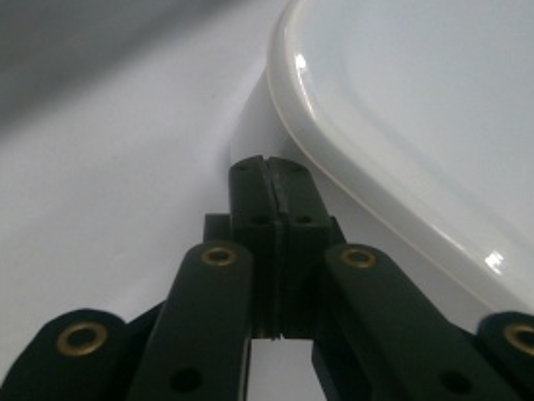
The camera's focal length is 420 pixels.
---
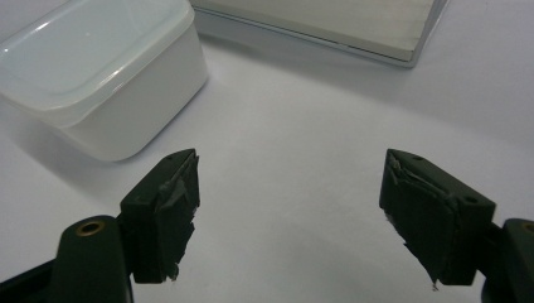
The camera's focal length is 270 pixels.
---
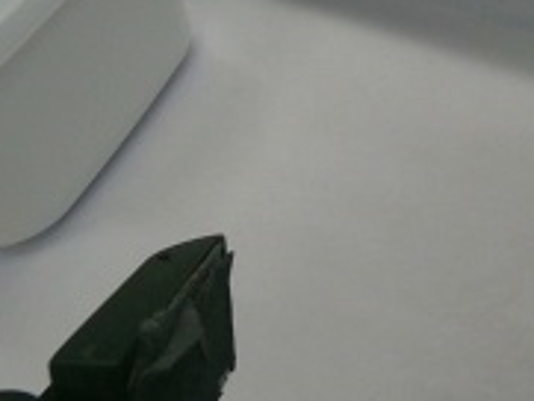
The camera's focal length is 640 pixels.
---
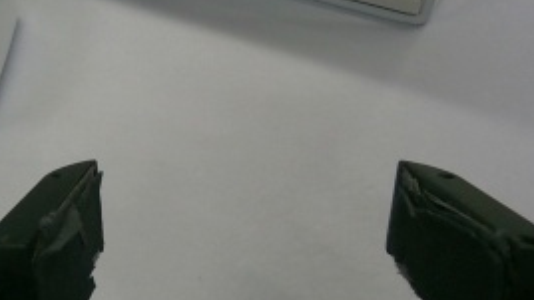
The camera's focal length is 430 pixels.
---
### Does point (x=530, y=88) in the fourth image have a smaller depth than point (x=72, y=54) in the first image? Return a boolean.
False

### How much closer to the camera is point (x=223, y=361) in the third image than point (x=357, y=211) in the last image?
8.1 cm.

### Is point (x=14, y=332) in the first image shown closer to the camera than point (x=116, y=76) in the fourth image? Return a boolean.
True

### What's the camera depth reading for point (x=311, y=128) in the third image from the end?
Roughly 19.6 cm.

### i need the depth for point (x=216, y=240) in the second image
Roughly 15.9 cm.

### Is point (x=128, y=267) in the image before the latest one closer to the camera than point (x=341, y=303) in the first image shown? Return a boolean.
False

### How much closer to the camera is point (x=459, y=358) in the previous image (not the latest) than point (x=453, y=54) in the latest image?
6.6 cm.

